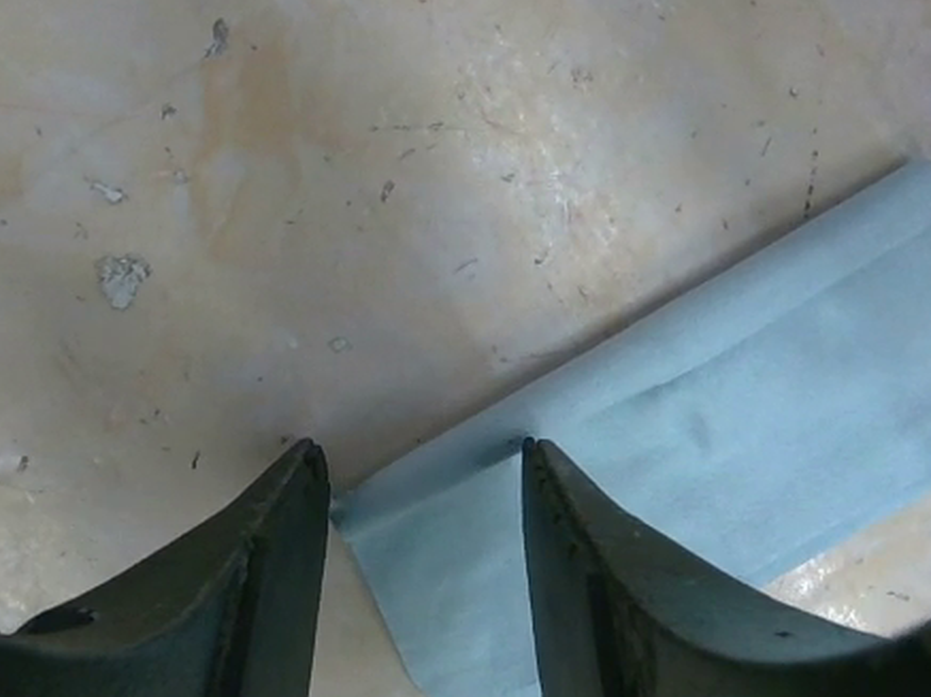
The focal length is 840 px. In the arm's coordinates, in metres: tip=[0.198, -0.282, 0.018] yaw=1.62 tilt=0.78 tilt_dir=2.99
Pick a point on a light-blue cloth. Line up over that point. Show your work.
Light-blue cloth: pixel (795, 397)
Where the gripper would land: (418, 453)
Error right in the picture ≈ 0.078 m
Error up in the picture ≈ 0.008 m
Picture right, in the arm's axes = (cos(yaw), sin(yaw)) = (cos(1.62), sin(1.62)) = (-0.049, 0.999)
Picture up, in the arm's axes = (-sin(yaw), cos(yaw)) = (-0.999, -0.049)
Move = error right * picture right + error up * picture up = 0.078 * (-0.049, 0.999) + 0.008 * (-0.999, -0.049) = (-0.012, 0.078) m
Goal = tip + move = (0.198, -0.282) + (-0.012, 0.078) = (0.186, -0.204) m
Distance to move = sqrt((-0.012)^2 + 0.078^2) = 0.079 m
Lined up before moving (within 0.02 m)? 0.079 >= 0.02, so no
